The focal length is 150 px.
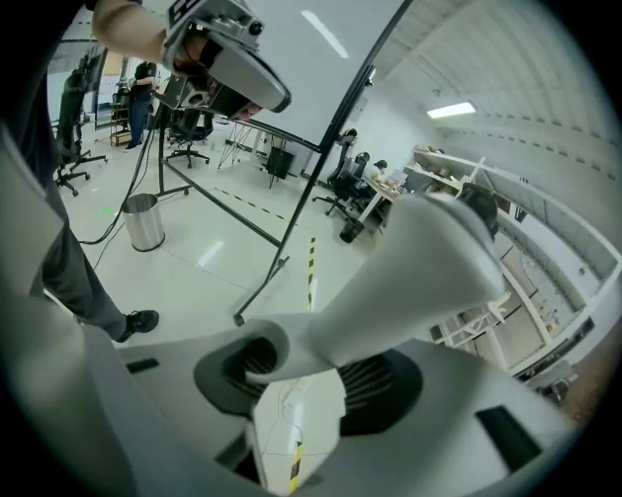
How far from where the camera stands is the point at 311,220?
6.100ft

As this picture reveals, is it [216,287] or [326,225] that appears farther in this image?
[326,225]

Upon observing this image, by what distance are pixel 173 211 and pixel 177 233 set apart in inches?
11.50

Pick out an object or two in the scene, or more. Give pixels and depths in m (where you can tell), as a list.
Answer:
- trash can (144,222)
- handle (408,276): 0.045 m

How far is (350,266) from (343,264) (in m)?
0.092

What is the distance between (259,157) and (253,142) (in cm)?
42.6

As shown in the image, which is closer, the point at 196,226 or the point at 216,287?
the point at 216,287

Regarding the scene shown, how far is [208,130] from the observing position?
1.417 m

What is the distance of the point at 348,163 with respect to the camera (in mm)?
1890

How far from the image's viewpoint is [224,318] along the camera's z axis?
2.269ft

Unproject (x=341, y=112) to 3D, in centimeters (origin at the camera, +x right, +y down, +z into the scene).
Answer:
(9.5, -41.1, 34.9)

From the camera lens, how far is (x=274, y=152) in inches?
90.82

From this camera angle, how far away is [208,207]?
1.210 m

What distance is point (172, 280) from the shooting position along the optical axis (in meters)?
0.668

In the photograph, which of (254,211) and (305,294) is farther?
(254,211)

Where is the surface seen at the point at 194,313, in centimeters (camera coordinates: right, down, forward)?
(-60.6, 34.6, 62.4)

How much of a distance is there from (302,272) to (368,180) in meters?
1.816

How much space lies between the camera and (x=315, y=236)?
1.649 meters
